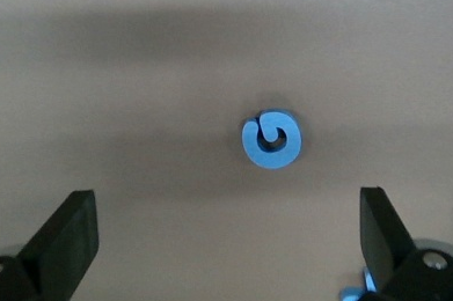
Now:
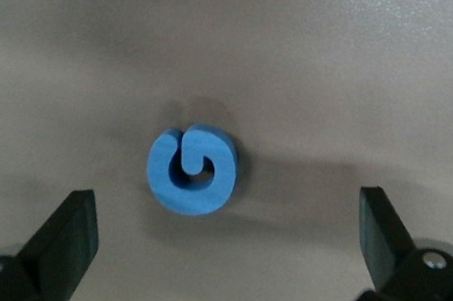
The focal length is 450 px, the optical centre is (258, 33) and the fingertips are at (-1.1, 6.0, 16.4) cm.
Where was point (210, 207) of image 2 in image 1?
[289, 159]
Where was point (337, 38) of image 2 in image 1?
[335, 28]
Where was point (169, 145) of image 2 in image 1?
[253, 127]
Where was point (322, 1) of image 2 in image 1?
[318, 8]
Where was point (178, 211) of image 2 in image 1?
[266, 166]
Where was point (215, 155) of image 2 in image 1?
[284, 125]
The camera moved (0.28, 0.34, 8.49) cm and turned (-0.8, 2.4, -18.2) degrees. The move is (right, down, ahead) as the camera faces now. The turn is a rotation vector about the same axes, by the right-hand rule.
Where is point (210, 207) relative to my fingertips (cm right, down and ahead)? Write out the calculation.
In image 1: (289, 159)
Lens distortion: small
Corrected for the turn = (289, 159) rotated by (0.8, -2.4, 18.2) degrees = (231, 153)
Disparity in y = 153 - 207 = -54 px
Pixels from centre = 153 - 33 = 120 px
Depth = (focal length × move down - pixels from centre × move ahead) / disparity = (450 × 0.34 - 120 × 8.49) / (-54) = (153 - 1018.8) / (-54) = -865.8 / (-54) = 16.0 cm
Right of the camera = (x - centre x) × depth / focal length = (210 - 258) × 16.0 / 450 = -1.7 cm
Down from the camera = (y - centre y) × depth / focal length = (207 - 33) × 16.0 / 450 = 6.2 cm
Offset = (right, down, depth) - fingertips = (-1.7, 6.2, 16.0) - (-1.1, 6.0, 16.4) = (-0.6, 0.2, -0.4) cm
Between the fingers? yes
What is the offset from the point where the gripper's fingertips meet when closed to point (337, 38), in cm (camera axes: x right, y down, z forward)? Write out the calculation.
In image 1: (335, 28)
Lens distortion: small
Corrected for the turn = (335, 28) rotated by (0.8, -2.4, 18.2) degrees = (315, 43)
Disparity in x = 315 - 337 = -22 px
Pixels from centre = 315 - 258 = 57 px
Depth = (focal length × move right - pixels from centre × move ahead) / disparity = (450 × 0.28 - 57 × 8.49) / (-22) = (126 - 483.93) / (-22) = -357.93 / (-22) = 16.3 cm
Right of the camera = (x - centre x) × depth / focal length = (337 - 258) × 16.3 / 450 = 2.9 cm
Down from the camera = (y - centre y) × depth / focal length = (38 - 33) × 16.3 / 450 = 0.2 cm
Offset = (right, down, depth) - fingertips = (2.9, 0.2, 16.3) - (-1.1, 6.0, 16.4) = (4.0, -5.8, -0.1) cm
Between the fingers? no
